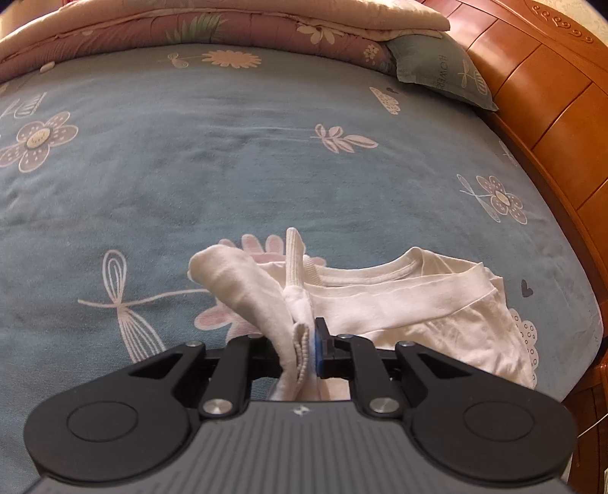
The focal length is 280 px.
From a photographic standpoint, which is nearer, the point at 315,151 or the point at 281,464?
the point at 281,464

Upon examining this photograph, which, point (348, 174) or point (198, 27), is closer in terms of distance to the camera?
point (348, 174)

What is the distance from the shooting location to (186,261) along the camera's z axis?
0.862ft

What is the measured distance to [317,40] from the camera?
66.0cm

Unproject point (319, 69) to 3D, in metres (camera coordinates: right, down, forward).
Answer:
(0.047, -0.490, 0.629)

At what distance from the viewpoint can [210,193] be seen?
31.9cm

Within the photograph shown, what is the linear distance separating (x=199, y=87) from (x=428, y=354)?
0.563 meters

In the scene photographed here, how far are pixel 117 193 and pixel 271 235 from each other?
0.639 feet

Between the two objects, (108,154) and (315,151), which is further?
(315,151)

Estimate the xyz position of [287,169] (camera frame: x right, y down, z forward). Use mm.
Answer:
(-19, -117, 373)

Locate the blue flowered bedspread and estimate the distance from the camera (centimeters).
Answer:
(228, 160), 35.8 centimeters

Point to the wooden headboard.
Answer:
[548,113]

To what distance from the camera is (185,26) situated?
0.539 m

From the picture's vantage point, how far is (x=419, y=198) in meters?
0.416

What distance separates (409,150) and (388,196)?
170mm

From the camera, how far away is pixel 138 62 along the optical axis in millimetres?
480

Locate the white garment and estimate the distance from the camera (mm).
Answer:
(410,304), 279 mm

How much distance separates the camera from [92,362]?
18.5 cm

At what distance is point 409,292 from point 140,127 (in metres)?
0.439

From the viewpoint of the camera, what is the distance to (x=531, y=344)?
0.320 m
